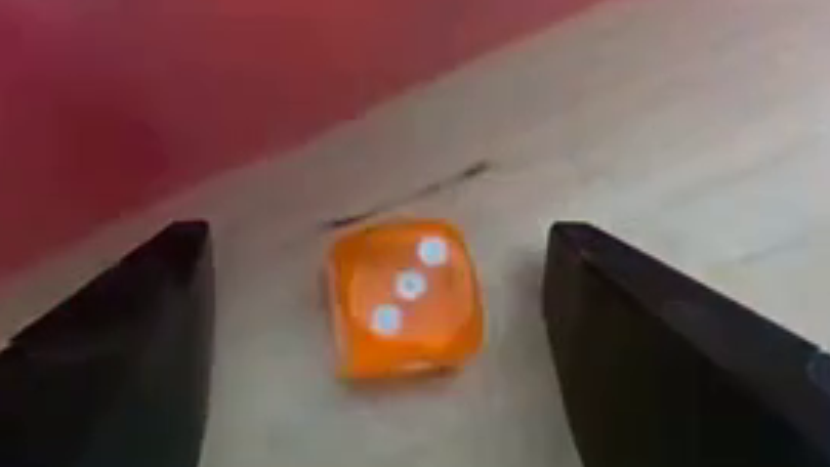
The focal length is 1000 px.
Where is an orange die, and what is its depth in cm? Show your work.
Location: (407, 308)
Opposite edges: (395, 222), (415, 371)
Apparent span = √((415 − 395)² + (371 − 222)²) = 150 px
Actual span ≈ 1.7 cm
Distance from the camera = focal length × actual span / apparent span = 1000 × 1.7 / 150 = 11.3 cm
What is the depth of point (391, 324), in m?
0.110
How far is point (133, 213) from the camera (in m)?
0.121
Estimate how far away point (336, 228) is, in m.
0.125
